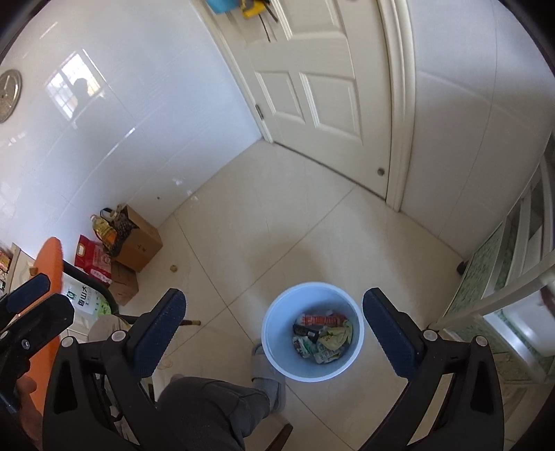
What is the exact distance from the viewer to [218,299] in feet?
2.93

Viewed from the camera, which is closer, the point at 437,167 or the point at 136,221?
the point at 437,167

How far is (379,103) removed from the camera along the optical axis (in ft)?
1.73

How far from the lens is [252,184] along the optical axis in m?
1.20

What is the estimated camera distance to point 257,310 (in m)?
0.82

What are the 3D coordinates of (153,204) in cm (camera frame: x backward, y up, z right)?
(-121.0, 15.5, -75.7)

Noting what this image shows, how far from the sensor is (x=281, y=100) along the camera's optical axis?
3.041 feet

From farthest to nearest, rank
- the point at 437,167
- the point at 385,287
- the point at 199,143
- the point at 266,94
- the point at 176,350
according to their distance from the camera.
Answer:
1. the point at 199,143
2. the point at 266,94
3. the point at 176,350
4. the point at 385,287
5. the point at 437,167

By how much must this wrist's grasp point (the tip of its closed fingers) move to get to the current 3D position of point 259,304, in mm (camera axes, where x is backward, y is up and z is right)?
(-699, -270, -51)

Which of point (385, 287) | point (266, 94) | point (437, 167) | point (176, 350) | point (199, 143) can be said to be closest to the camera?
point (437, 167)

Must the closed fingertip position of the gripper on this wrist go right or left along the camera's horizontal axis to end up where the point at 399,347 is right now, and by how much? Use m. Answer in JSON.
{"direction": "right", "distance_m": 0.053}

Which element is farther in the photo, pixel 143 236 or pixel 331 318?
pixel 143 236

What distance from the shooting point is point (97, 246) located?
102.4cm

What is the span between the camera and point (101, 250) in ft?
3.38

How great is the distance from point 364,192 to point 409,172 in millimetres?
311

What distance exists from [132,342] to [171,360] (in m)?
1.01

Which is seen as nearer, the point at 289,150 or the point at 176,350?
the point at 176,350

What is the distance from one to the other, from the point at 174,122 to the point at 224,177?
48.0cm

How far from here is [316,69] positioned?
60.2 cm

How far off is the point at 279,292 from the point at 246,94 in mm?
1118

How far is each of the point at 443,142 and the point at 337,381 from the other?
829 mm

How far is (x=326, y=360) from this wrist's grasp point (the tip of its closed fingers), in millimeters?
624

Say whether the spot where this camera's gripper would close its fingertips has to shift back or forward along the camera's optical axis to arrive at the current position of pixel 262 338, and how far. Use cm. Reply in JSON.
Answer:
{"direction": "forward", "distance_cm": 36.3}

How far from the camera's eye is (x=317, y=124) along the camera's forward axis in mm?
879

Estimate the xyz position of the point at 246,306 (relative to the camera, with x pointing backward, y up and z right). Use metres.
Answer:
(-0.839, -0.321, -0.107)

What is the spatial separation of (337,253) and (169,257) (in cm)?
90.5

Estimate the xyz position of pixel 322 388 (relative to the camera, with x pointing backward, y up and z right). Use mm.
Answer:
(-576, -551, 175)
